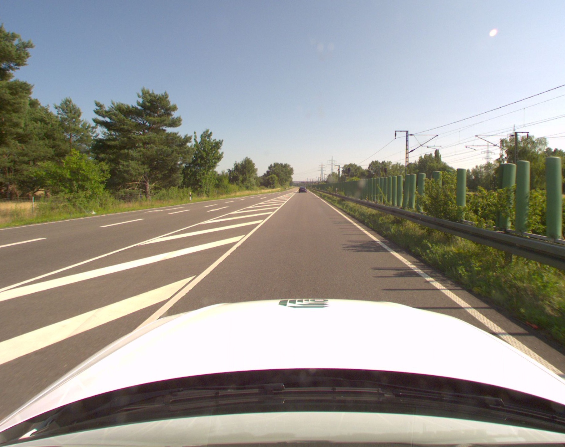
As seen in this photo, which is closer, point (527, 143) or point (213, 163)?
point (213, 163)

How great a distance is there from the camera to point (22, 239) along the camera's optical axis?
10116 millimetres

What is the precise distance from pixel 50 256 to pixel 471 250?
30.4ft

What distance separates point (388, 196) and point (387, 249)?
634 cm

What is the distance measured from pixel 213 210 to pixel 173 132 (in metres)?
17.3

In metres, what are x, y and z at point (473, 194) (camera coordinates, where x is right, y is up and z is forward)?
(4.69, 0.69, 7.11)

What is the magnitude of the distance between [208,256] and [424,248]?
477cm

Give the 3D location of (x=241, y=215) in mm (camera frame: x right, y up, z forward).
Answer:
(-2143, 488, 16573)

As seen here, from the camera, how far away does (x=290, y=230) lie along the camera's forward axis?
1065 centimetres

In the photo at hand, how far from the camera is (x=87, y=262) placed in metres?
6.76

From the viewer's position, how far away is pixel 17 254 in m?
7.72

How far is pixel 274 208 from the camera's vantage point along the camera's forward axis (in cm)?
2169

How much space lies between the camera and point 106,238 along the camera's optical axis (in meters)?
9.77

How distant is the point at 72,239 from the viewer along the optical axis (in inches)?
386

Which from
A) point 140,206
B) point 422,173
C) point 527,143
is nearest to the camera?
point 422,173

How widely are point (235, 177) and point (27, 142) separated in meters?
35.5

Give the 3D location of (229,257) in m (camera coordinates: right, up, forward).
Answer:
(-1.10, -0.69, 6.76)

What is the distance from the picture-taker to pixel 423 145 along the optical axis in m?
33.7

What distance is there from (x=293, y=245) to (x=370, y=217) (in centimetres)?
597

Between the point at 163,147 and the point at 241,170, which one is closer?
the point at 163,147

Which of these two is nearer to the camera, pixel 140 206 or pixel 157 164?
pixel 140 206

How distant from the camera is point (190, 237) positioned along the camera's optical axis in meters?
9.49

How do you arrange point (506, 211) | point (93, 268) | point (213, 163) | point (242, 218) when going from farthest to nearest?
point (213, 163)
point (242, 218)
point (93, 268)
point (506, 211)
